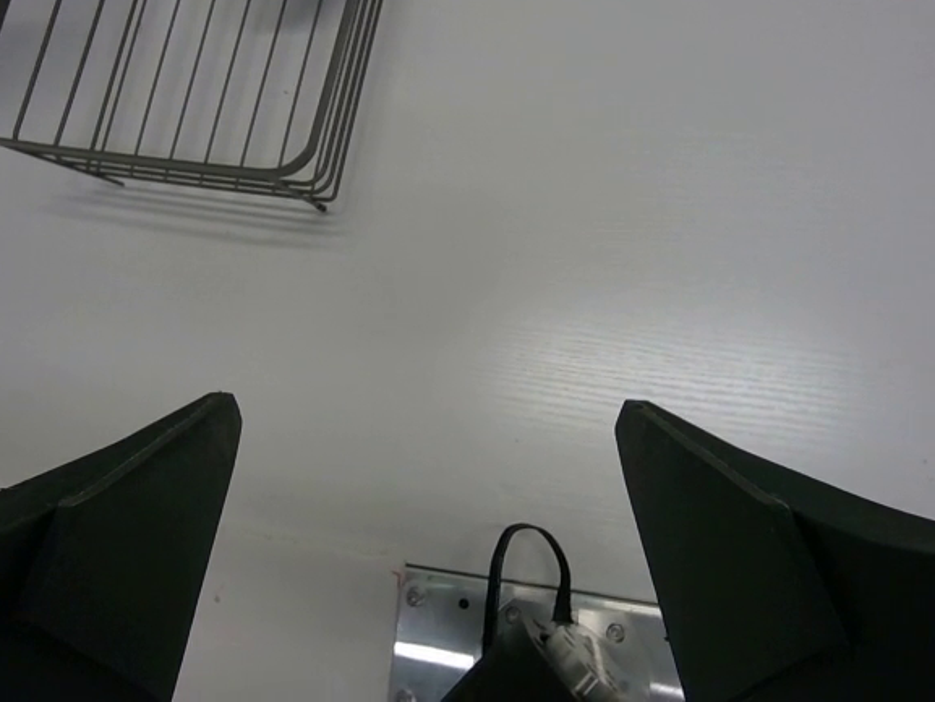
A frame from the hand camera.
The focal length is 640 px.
Q1. How far does the hand have to reach forward to get level with the metal mounting plate @ (443,603)? (in metres)
A1. About 0.042 meters.

Q2. Estimate how far the metal mounting plate @ (443,603) sits to the left or right of the gripper tips. (in metres)
A2. 0.008 meters to the right.

